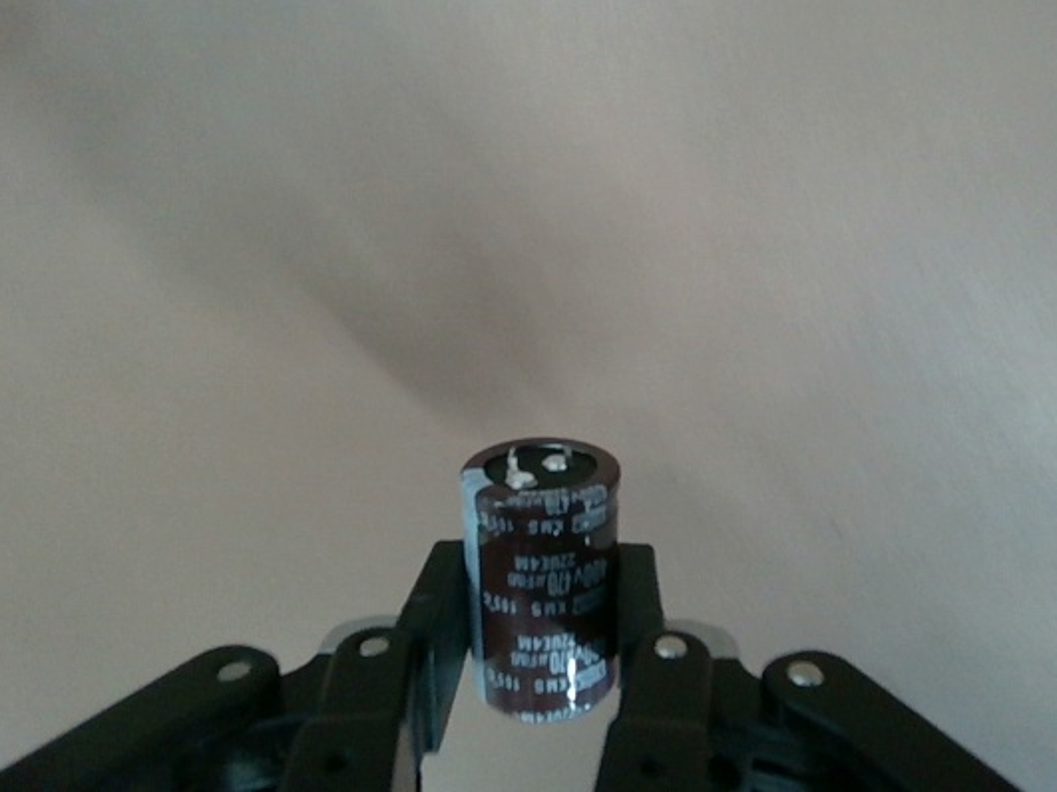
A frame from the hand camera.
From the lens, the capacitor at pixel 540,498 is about 13 centimetres away.
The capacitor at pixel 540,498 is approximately 3 centimetres in width.
